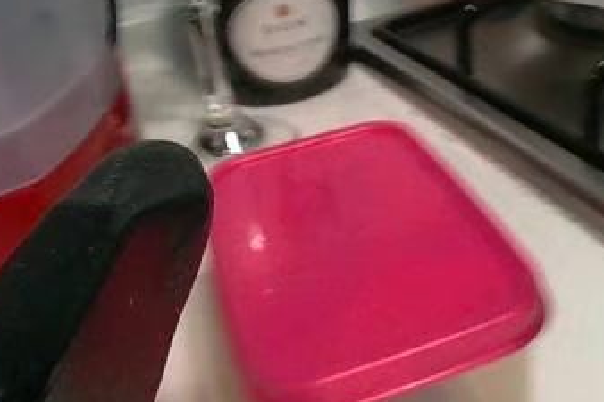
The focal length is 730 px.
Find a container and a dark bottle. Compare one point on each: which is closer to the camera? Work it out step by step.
Container: at (383, 308), depth ≈ 14.7 cm
Dark bottle: at (285, 18), depth ≈ 36.2 cm
Depths: 14.7 < 36.2
Closer: container
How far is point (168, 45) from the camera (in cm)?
39.7
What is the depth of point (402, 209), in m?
0.176
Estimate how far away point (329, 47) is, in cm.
38.4
